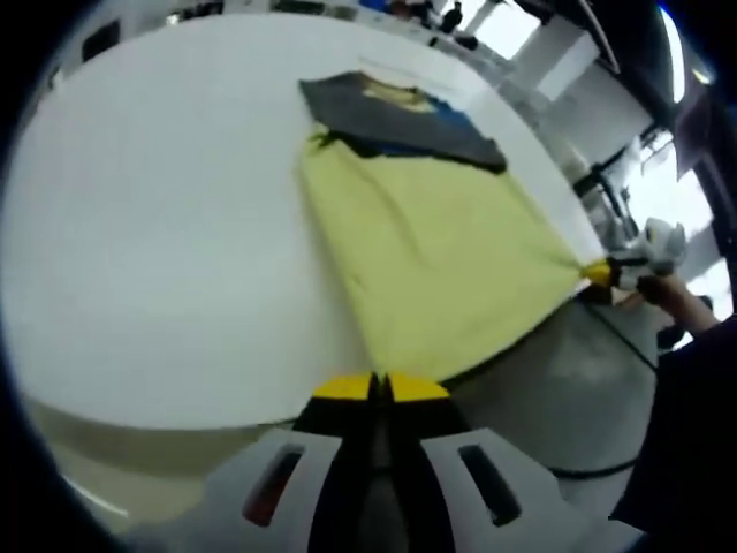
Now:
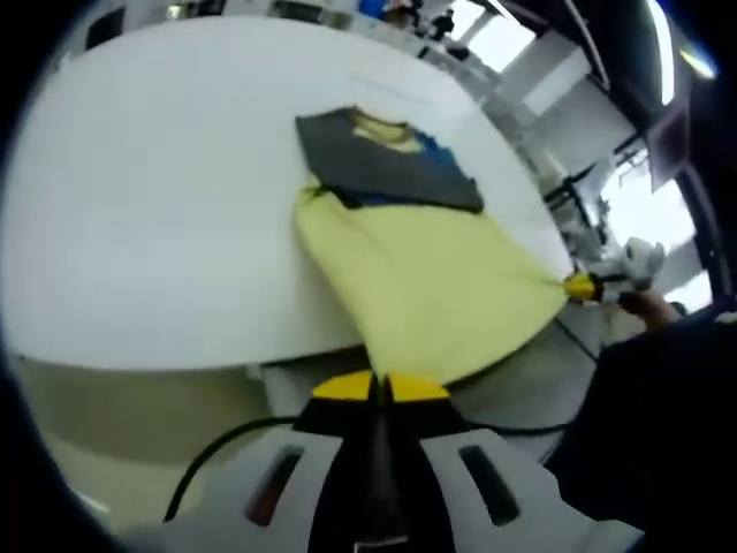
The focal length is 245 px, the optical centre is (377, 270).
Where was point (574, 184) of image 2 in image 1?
[602, 173]
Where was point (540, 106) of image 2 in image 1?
[553, 92]
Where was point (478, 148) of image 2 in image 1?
[508, 134]
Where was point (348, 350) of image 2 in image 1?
hidden
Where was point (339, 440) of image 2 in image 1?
on the gripper
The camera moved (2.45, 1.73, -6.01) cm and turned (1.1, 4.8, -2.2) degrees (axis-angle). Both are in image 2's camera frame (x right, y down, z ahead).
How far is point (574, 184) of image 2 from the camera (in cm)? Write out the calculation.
Same point in image 1: (602, 173)
Lens distortion: too large to triangulate
Depth by eye ≈ 74.5 cm
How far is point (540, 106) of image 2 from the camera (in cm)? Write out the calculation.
Same point in image 1: (553, 92)
Lens distortion: too large to triangulate
Depth by eye ≈ 269.9 cm
